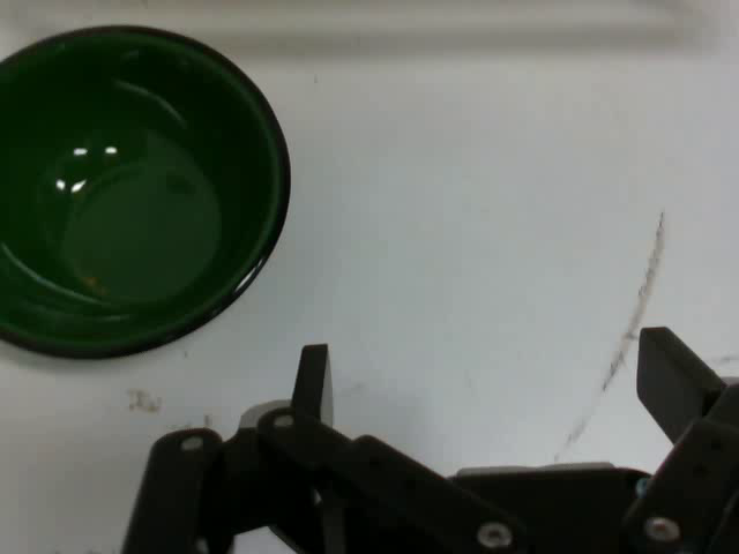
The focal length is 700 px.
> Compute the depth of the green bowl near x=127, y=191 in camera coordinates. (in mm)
335 millimetres
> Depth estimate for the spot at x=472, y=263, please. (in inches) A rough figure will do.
14 inches
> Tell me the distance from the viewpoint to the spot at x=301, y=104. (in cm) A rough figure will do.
37 centimetres
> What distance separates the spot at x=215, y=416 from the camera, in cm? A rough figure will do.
31 centimetres
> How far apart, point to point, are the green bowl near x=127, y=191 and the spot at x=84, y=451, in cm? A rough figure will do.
12 centimetres
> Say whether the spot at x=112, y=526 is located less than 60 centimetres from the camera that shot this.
yes
